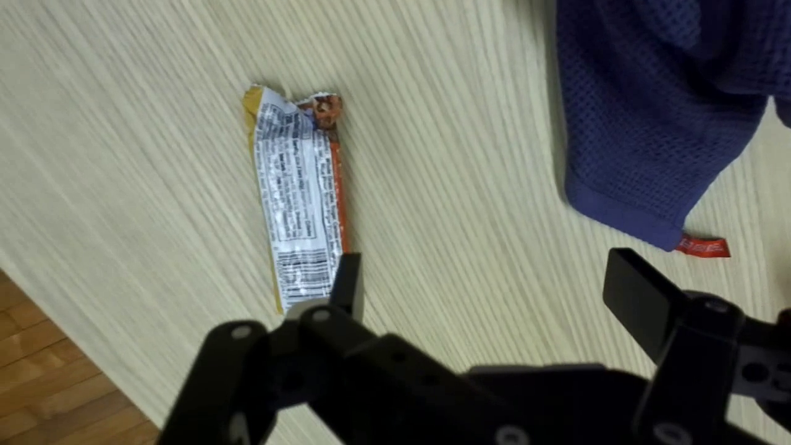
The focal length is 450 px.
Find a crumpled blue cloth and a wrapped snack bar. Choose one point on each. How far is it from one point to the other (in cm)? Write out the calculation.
Crumpled blue cloth: at (649, 124), depth ≈ 24.6 cm
Wrapped snack bar: at (296, 198), depth ≈ 23.2 cm
Difference in the image plane ≈ 19.2 cm
Depth difference = 24.6 − 23.2 = 1.4 cm
Distance = √(difference in the image plane² + depth difference²) = √(19.2² + 1.4²) = 19.3 cm
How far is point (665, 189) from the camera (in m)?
0.268
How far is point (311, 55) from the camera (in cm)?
22.4
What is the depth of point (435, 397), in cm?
8.0
